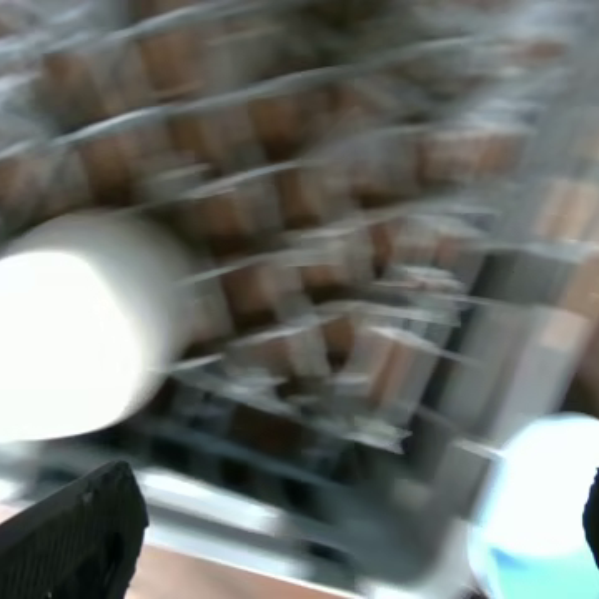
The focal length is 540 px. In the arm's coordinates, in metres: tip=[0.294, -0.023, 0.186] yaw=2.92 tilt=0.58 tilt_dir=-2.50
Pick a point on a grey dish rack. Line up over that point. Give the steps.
Grey dish rack: pixel (338, 516)
Spot straight below the gripper: (210, 361)
Error right in the image ≈ 0.054 m
Error up in the image ≈ -0.071 m
Image right, in the arm's axes = (cos(yaw), sin(yaw)) = (cos(2.92), sin(2.92)) = (-0.976, 0.220)
Image up, in the arm's axes = (-sin(yaw), cos(yaw)) = (-0.220, -0.976)
Move = error right · image right + error up · image up = 0.054 · (-0.976, 0.220) + (-0.071) · (-0.220, -0.976) = (-0.037, 0.081) m
New position = tip + move = (0.294, -0.023) + (-0.037, 0.081) = (0.257, 0.058) m
Length of the move = √((-0.037)² + 0.081²) = 0.089 m
Lined up before the move (within 0.02 m)? 0.089 ≥ 0.02, so no
